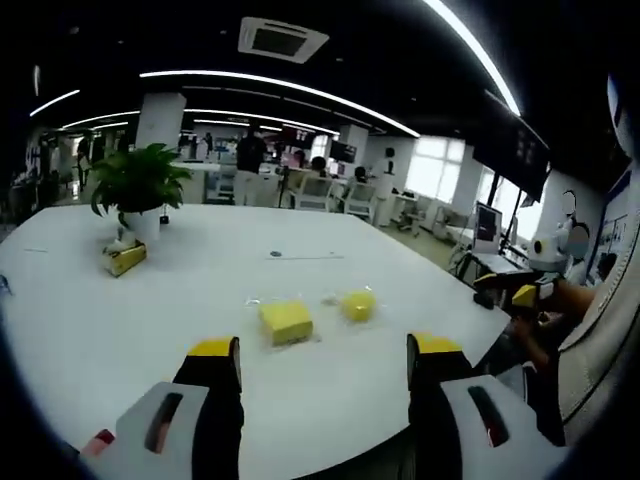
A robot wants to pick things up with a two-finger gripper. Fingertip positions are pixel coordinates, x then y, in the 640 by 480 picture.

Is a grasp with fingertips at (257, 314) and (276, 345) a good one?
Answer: Yes

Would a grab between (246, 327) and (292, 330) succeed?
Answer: No

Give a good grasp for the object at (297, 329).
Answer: [[254, 316], [286, 343]]

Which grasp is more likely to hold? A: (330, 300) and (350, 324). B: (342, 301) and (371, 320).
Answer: B

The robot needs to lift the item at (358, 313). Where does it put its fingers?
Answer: [[340, 302], [375, 314]]

